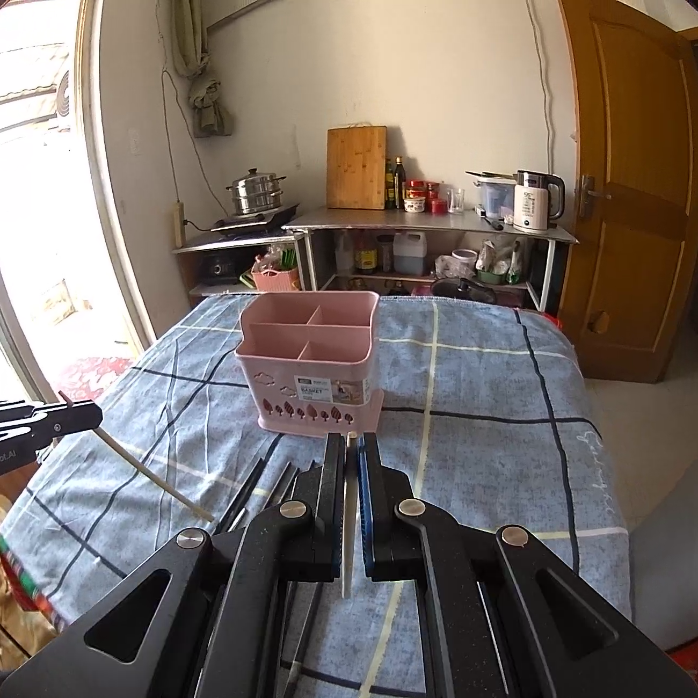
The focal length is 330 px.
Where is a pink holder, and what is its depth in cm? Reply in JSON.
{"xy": [318, 376], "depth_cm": 33.1}
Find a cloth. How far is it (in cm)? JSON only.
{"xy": [485, 420], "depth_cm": 37.3}
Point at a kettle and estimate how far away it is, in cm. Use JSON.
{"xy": [532, 206], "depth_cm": 98.6}
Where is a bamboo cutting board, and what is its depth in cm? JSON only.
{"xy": [356, 148], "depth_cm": 139.6}
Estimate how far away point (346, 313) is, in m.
0.385
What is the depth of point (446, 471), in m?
0.318
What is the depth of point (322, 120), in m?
1.381
